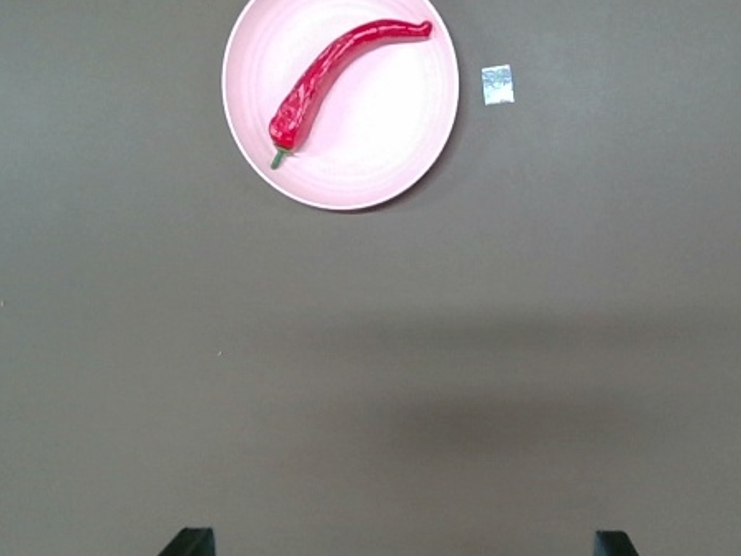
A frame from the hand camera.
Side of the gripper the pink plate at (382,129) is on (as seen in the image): left
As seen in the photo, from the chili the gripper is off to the right.
